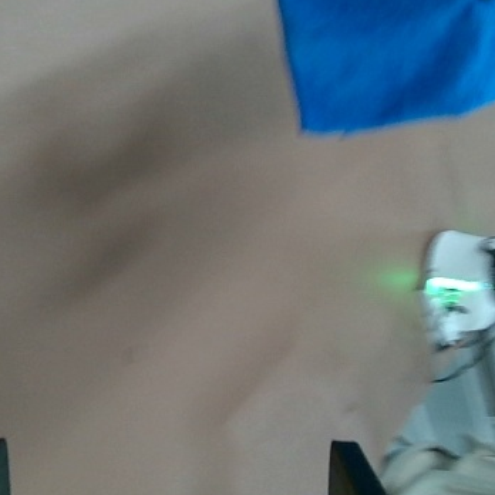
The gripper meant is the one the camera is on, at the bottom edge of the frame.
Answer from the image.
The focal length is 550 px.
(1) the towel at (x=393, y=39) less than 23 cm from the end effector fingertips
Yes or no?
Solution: no
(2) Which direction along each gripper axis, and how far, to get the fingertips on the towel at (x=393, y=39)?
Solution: 13.9 cm to the right; 19.7 cm up; 22.6 cm forward
